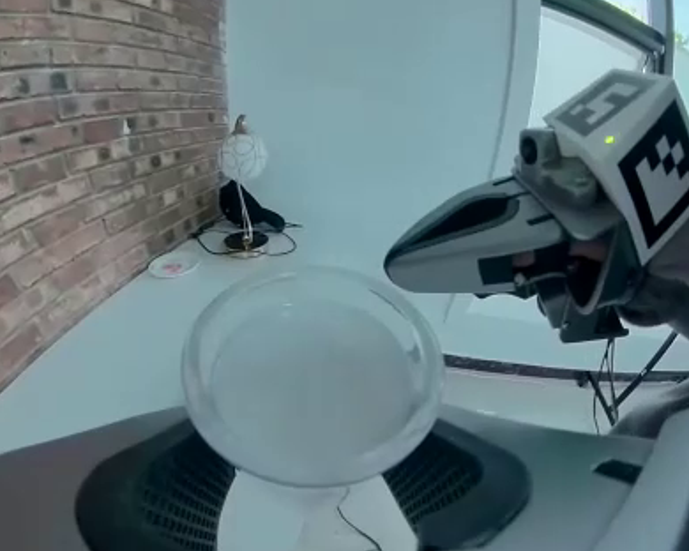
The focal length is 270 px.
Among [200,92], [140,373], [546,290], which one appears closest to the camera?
[546,290]

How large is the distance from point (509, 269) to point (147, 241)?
826mm

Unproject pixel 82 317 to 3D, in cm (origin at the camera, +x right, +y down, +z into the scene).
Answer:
(-60.4, 10.1, 44.2)

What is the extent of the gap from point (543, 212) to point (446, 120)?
0.904 meters

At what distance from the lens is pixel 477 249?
0.139m

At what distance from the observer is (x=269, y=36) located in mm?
745

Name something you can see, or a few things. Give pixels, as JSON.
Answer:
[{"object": "translucent plastic cup", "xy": [313, 371]}]

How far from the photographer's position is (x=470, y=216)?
0.180 meters

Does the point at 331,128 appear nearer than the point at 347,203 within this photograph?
Yes

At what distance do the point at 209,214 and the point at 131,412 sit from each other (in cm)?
79.9

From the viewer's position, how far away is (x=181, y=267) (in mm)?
667

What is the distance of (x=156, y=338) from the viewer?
0.450 metres

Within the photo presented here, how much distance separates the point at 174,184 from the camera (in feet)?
2.309

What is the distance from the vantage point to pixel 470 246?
142mm

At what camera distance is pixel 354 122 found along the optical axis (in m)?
0.883

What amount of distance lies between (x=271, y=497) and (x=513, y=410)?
1.478 metres

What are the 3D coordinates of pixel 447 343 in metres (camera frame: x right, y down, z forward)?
(0.533, 0.346, 1.324)
